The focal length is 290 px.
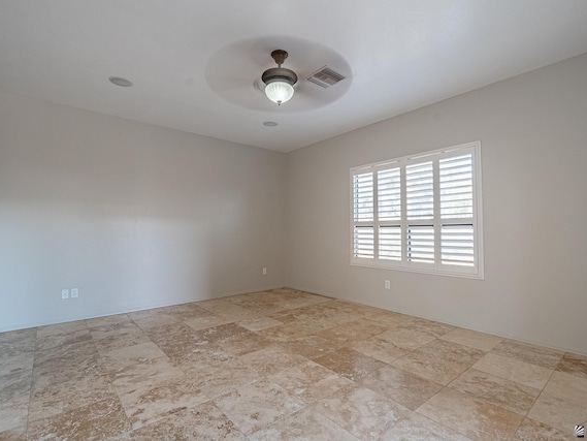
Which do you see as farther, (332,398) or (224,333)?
(224,333)

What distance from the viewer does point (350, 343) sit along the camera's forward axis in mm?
3021

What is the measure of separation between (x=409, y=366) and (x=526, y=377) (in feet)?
2.86

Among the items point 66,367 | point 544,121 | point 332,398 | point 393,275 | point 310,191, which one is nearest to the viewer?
point 332,398

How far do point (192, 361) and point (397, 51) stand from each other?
337cm

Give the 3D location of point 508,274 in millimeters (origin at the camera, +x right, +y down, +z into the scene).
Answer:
(2293, 574, 3127)

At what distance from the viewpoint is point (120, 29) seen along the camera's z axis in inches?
93.9

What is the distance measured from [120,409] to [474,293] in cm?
356

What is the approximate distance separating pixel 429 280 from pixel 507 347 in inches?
41.9

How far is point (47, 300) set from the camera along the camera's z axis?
3611 mm

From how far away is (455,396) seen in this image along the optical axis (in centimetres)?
205

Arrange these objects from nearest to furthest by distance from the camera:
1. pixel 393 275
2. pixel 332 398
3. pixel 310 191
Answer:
pixel 332 398
pixel 393 275
pixel 310 191

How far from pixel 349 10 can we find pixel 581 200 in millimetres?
2697

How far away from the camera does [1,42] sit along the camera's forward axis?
100 inches

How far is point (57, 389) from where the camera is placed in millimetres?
2117

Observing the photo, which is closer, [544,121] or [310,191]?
[544,121]

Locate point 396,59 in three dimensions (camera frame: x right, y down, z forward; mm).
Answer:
(988, -1542, 2797)

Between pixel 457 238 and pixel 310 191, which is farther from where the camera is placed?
pixel 310 191

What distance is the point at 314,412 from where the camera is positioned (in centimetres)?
186

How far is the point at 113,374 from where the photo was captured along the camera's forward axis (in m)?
2.35

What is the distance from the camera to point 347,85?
3248 millimetres

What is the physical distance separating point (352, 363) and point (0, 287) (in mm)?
4000

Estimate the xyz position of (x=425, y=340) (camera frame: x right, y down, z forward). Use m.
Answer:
(1.40, 1.27, 3.10)
